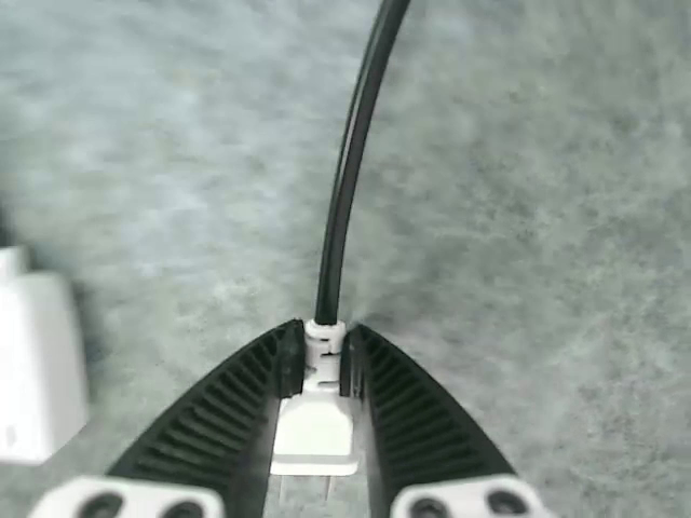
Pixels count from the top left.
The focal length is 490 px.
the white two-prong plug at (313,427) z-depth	5.3in
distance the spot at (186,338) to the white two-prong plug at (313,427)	1.9in
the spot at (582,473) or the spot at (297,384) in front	the spot at (297,384)
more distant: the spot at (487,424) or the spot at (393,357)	the spot at (487,424)
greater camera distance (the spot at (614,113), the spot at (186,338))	the spot at (186,338)
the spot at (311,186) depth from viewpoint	5.2in
